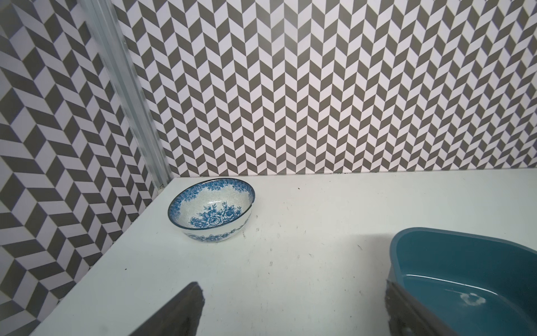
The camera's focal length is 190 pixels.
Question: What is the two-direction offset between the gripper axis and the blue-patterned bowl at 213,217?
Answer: left by 5.0 in and down by 5.0 in

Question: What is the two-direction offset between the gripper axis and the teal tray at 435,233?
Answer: right by 7.1 in and down by 2.6 in

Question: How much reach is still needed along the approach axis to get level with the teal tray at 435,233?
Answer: 4.3 in

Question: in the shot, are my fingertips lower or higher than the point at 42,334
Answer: higher

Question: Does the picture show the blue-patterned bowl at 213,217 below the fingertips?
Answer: no

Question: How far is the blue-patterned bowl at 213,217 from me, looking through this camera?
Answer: 13.6 in

